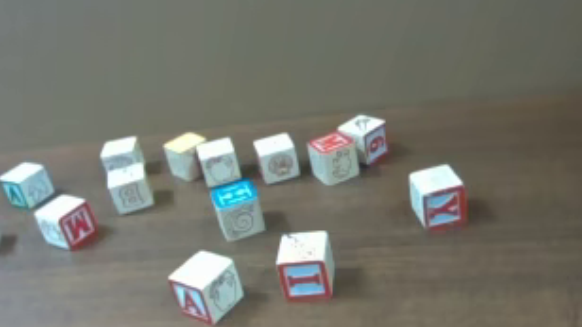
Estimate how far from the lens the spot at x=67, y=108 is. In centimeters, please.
66.5 centimeters

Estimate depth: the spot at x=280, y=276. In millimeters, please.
370 millimeters

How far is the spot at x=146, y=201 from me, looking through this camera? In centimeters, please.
51.5 centimeters

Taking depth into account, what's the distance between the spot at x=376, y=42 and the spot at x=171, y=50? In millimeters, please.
201 millimeters

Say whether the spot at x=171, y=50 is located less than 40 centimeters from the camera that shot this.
No

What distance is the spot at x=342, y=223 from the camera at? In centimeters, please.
43.8 centimeters

